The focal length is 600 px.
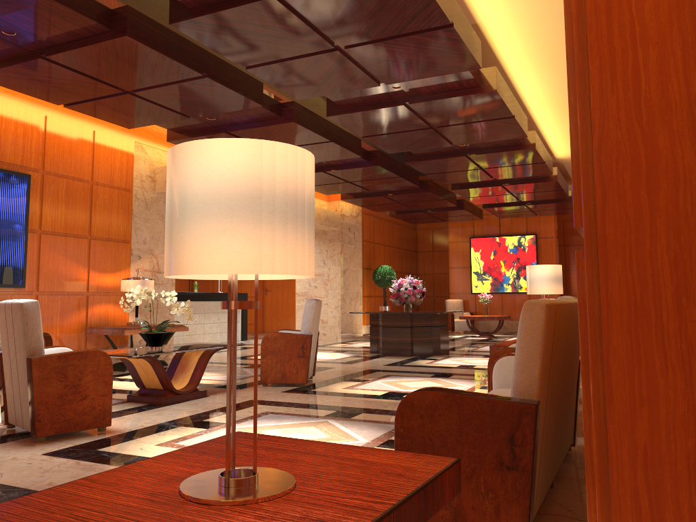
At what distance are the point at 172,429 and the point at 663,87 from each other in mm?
4183

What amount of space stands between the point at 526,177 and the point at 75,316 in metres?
8.57

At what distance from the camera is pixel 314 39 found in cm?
543

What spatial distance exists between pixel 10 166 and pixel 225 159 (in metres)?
7.56

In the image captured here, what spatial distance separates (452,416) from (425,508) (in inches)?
40.4

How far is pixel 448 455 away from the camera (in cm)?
231

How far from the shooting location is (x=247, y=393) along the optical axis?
616cm

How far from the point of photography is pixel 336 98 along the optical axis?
7302mm

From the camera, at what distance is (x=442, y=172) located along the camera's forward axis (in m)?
11.1

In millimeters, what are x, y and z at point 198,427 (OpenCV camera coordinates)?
(-1129, 1434, 4538)

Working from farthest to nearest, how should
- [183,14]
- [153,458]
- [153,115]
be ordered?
[153,115] → [183,14] → [153,458]

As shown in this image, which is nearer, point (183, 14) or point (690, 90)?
point (690, 90)

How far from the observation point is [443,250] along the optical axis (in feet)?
69.6

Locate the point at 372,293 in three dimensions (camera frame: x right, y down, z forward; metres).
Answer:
(0.71, 1.68, 17.70)

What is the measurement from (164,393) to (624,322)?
5171mm

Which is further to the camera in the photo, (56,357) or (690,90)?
(56,357)

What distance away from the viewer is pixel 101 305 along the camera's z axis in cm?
874

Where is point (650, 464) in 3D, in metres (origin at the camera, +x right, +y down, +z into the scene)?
(0.56, 0.42, 1.12)

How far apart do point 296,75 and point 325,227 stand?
8566mm

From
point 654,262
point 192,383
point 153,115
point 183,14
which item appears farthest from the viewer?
point 153,115

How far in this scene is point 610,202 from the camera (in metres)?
1.19

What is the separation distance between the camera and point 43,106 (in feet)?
26.5
